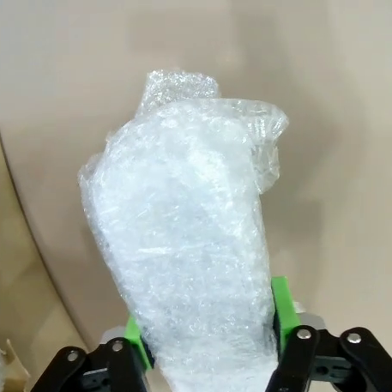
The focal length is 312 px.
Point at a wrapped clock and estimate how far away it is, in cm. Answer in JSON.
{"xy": [190, 258], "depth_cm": 10.0}
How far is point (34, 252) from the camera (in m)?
0.18
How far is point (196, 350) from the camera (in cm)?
11.6
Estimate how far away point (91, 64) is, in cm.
14.7
